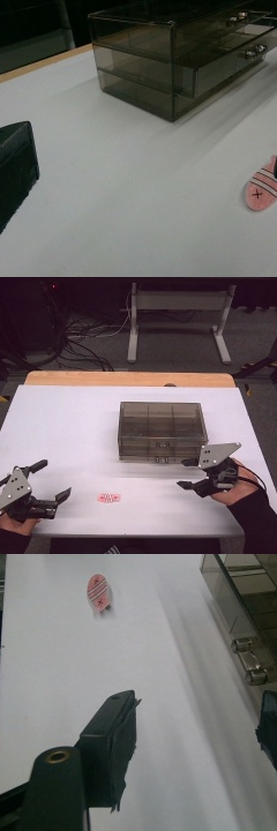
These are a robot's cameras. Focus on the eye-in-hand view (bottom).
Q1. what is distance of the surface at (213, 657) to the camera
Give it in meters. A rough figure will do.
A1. Its depth is about 0.22 m.

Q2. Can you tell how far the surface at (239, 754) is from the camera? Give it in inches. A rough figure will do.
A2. 7 in.

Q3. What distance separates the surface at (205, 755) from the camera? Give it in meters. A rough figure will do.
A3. Around 0.18 m.

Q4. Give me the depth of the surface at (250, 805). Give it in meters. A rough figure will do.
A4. About 0.16 m.

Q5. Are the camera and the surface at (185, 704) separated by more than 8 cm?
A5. yes

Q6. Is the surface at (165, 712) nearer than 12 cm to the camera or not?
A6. no

